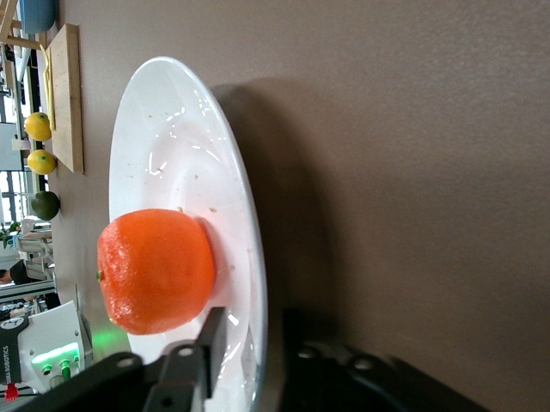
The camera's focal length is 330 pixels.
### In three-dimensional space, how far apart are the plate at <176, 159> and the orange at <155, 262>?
8.4 cm.

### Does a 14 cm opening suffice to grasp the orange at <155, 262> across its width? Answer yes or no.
Yes.

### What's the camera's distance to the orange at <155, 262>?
17.4 cm.

